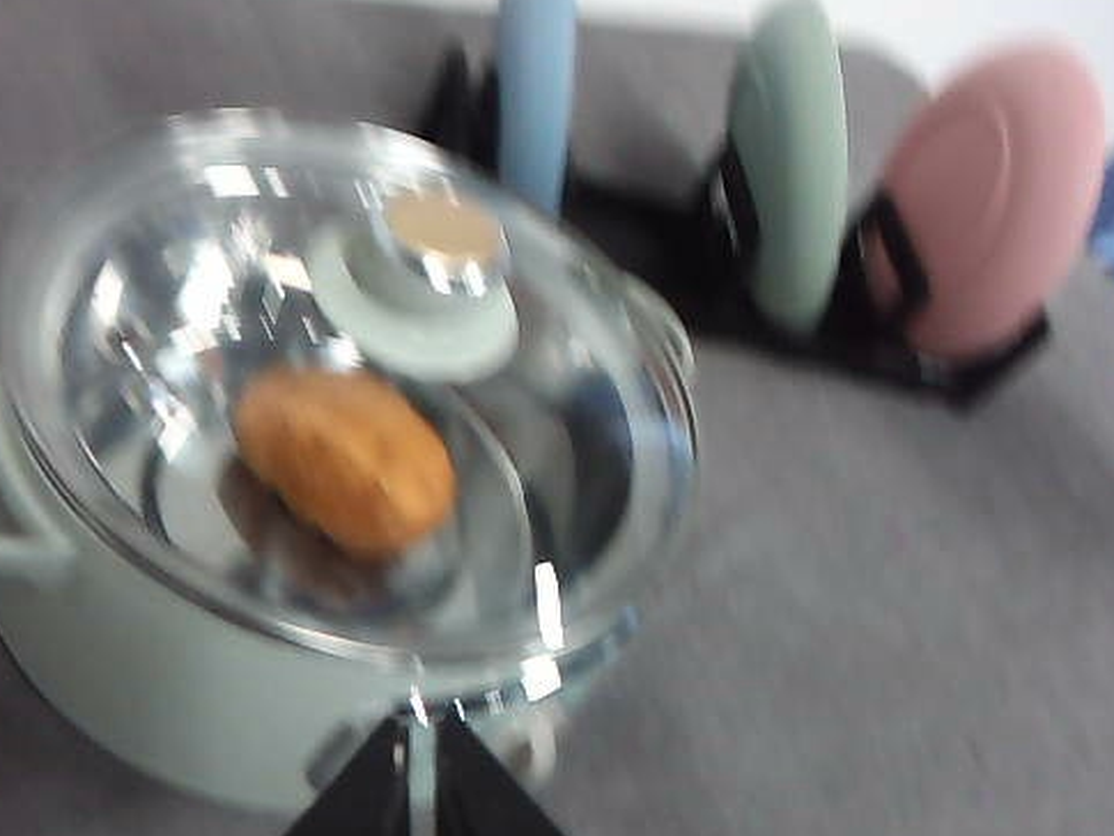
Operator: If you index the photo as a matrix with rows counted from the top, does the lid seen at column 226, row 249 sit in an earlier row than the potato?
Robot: Yes.
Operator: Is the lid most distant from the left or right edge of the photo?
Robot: Right.
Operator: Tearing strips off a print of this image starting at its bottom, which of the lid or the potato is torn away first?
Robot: The potato.
